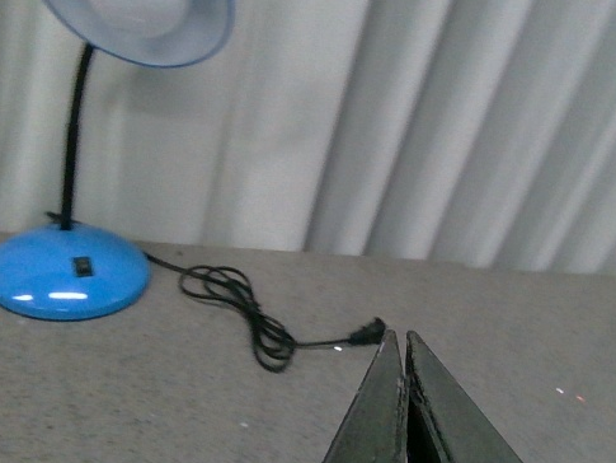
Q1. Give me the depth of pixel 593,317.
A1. 70.2 cm

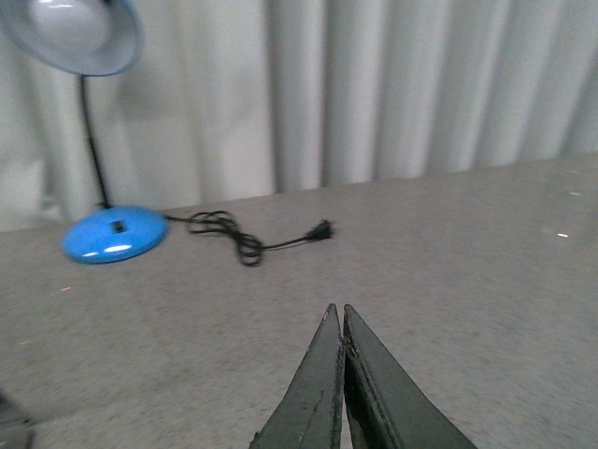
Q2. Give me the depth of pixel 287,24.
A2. 61.5 cm

